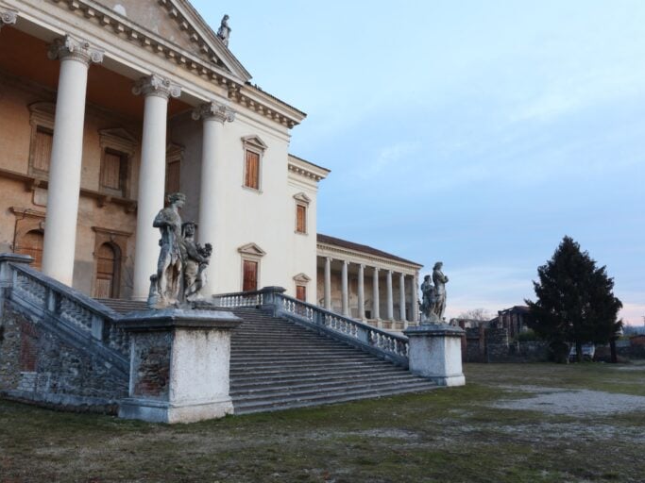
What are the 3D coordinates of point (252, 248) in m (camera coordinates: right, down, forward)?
(-3.28, 0.33, 25.18)

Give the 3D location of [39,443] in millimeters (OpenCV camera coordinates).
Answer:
(-3859, 2760, 7363)

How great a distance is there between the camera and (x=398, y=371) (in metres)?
16.4

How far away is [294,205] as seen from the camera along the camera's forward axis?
1216 inches

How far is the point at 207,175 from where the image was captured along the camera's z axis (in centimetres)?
2243

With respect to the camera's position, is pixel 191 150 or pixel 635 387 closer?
pixel 635 387

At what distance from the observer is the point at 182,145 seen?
24517 mm

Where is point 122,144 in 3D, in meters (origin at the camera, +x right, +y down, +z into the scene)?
(-8.91, -4.31, 23.98)

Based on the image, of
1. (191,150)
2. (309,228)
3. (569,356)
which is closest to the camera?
(191,150)

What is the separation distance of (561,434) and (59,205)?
50.2 feet

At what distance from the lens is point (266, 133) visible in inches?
1051

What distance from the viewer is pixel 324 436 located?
8.01 metres

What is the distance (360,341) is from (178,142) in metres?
13.1

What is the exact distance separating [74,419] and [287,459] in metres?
4.92

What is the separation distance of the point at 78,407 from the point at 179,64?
1526 centimetres

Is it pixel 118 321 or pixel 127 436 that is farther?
pixel 118 321

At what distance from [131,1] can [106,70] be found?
2782 millimetres

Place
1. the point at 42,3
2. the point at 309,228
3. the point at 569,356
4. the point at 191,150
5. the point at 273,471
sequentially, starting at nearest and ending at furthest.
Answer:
1. the point at 273,471
2. the point at 42,3
3. the point at 191,150
4. the point at 309,228
5. the point at 569,356

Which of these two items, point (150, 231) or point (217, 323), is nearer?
point (217, 323)

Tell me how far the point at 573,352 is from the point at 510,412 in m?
31.9

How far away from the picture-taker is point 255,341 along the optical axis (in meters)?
15.1

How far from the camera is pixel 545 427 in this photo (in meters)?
8.98

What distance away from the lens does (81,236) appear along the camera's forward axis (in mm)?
22043
